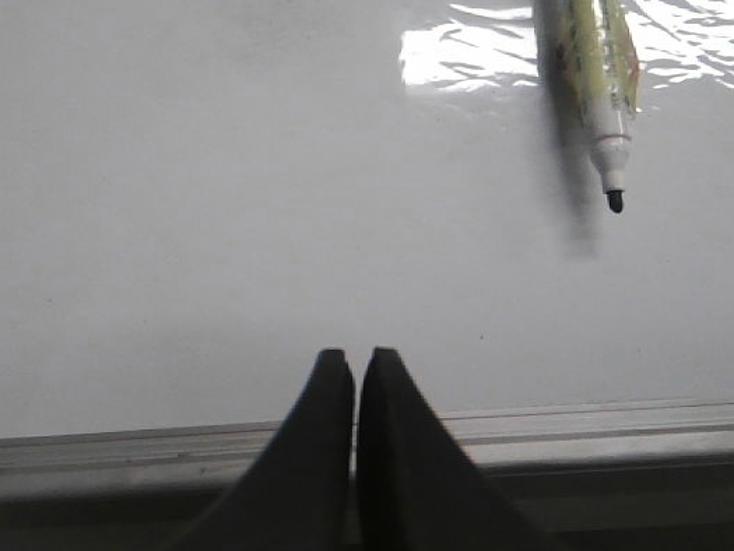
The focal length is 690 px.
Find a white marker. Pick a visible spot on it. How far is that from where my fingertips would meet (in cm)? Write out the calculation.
Where the fingertips would meet: at (355, 399), depth ≈ 11.6 cm
White marker: at (600, 55), depth ≈ 24.1 cm
Forward = object depth - fingertip depth = 24.1 - 11.6 = 12.5 cm
Right of the fingertips ≈ 8.5 cm
Down from the fingertips ≈ -8.4 cm
Total distance = √(forward² + right² + down²) = √(12.5² + 8.5² + (-8.4)²) = 17.3 cm
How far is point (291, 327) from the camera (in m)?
0.242
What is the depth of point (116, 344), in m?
0.239
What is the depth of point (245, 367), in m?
0.238
